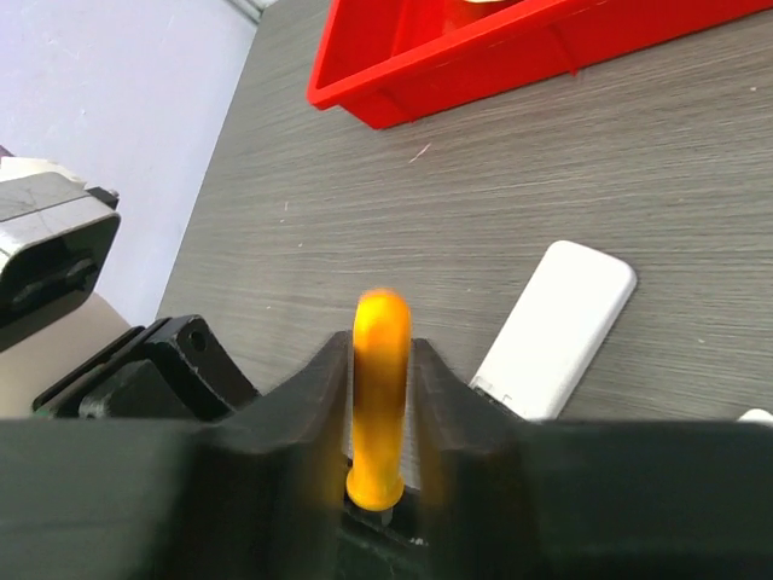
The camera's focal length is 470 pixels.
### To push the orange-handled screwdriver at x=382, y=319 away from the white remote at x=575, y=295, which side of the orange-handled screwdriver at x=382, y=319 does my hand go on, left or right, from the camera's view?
right

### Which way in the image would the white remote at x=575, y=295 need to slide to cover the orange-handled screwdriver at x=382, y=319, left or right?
left

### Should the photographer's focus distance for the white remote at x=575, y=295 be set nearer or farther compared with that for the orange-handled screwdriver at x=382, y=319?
farther

